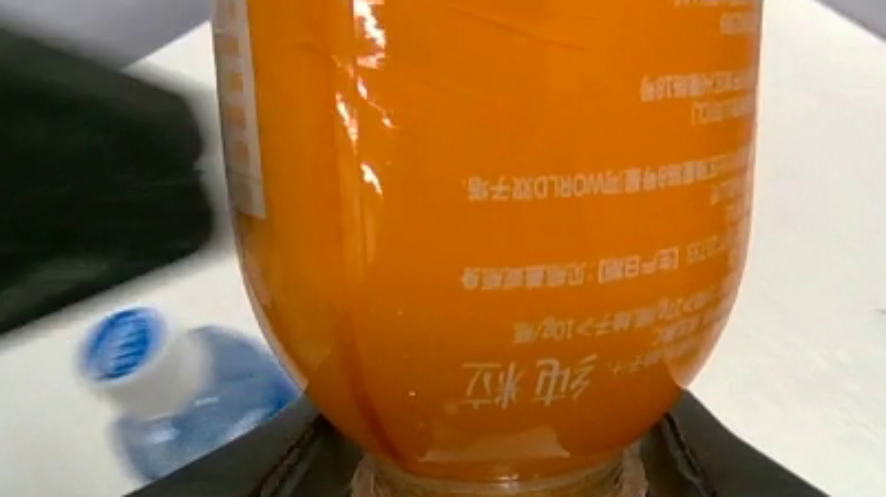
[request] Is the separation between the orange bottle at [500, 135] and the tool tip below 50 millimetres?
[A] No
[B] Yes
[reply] [A]
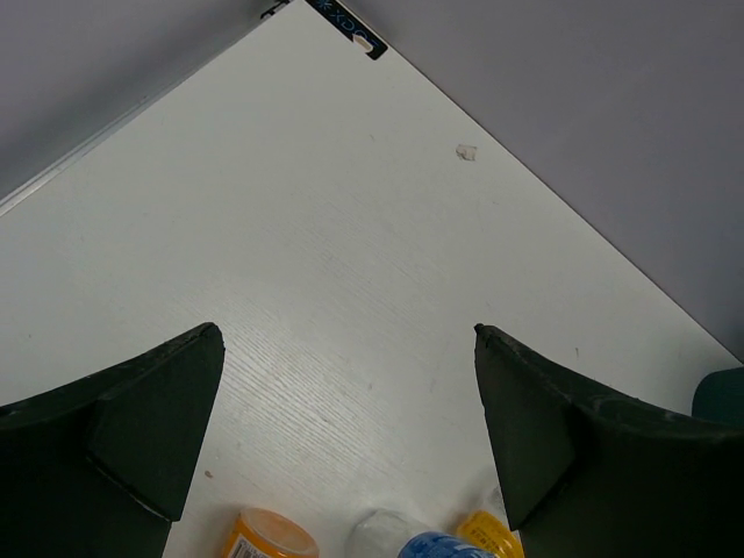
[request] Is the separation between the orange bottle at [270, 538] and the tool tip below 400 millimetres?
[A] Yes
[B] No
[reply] [A]
